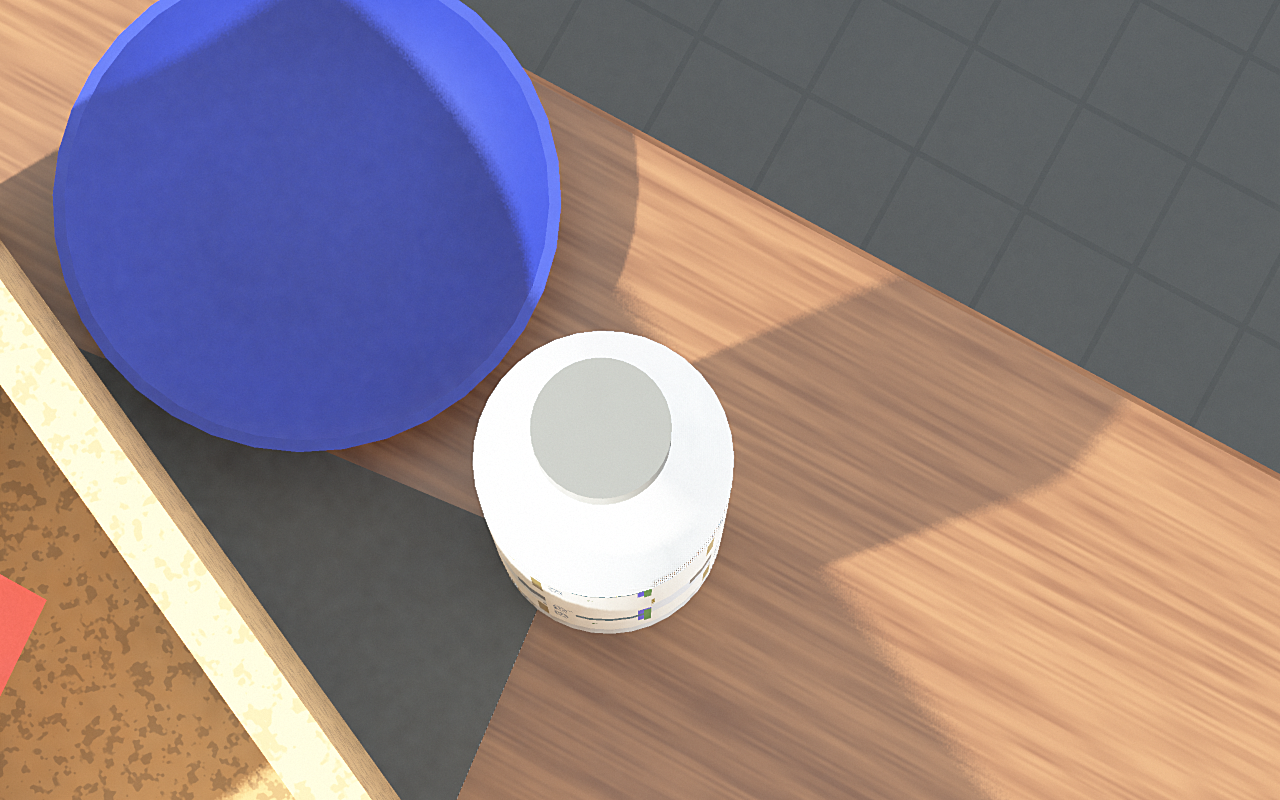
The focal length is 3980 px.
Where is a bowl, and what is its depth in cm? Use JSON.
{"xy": [306, 213], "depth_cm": 102.8}
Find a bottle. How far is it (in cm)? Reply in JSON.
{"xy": [605, 479], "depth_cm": 83.5}
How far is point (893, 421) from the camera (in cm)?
102.6
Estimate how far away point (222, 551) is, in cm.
101.5
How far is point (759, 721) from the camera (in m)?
1.016
